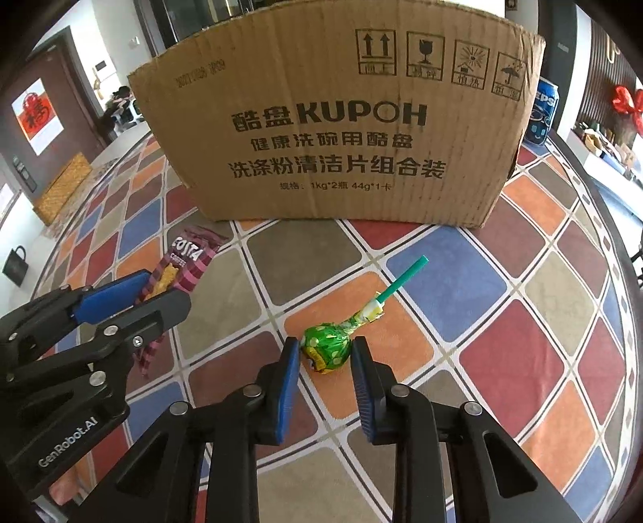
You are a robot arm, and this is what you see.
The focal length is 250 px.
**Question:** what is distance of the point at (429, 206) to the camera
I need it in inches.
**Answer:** About 6.0 inches.

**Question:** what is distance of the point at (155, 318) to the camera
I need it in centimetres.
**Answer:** About 9.2 centimetres.

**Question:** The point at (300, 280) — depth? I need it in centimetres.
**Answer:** About 16.1 centimetres.

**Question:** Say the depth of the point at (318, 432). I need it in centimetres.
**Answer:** About 11.2 centimetres.

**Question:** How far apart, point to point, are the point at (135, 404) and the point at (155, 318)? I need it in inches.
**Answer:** About 4.2 inches.

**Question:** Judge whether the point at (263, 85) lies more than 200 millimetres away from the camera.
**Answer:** No.

